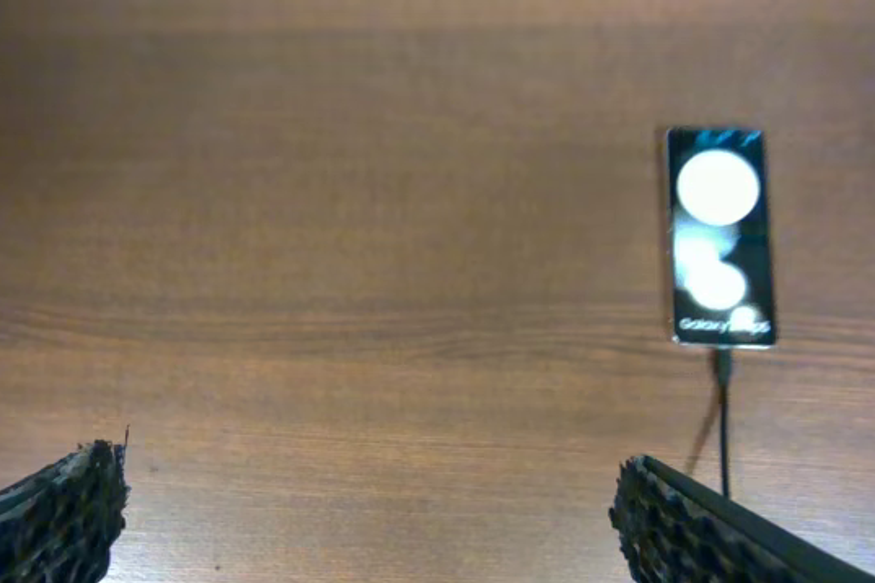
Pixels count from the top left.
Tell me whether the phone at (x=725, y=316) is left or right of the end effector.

right

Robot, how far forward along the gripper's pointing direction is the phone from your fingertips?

around 10.2 in

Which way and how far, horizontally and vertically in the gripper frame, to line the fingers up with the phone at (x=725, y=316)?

right 9.7 in and down 4.2 in

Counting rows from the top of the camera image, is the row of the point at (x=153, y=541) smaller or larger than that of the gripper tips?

larger

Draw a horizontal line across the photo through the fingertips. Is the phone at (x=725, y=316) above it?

yes

